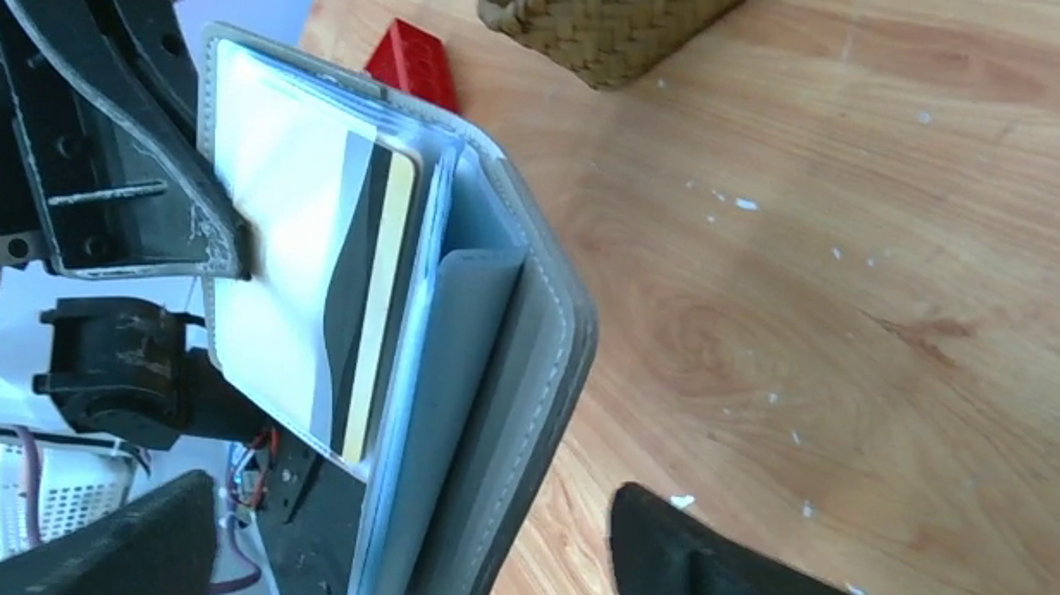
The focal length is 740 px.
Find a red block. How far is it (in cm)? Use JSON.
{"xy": [410, 61], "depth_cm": 39.6}
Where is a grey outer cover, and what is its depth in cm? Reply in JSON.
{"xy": [537, 370], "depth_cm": 9.8}
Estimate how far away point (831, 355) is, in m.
0.210
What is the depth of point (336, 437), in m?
0.192
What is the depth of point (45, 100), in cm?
20.9
